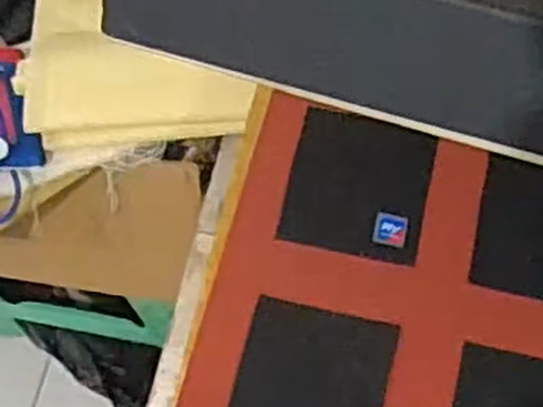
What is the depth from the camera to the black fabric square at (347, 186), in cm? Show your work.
Opposite edges: (289, 172), (425, 202)
Actual size parallel to the image plane ≈ 8.9 cm
Apparent size = √((425 - 289)² + (202 - 172)²) = 139 px
Focal length ≈ 850 px
Depth = focal length · actual size / apparent size = 850 · 8.9 / 139 = 54.4 cm
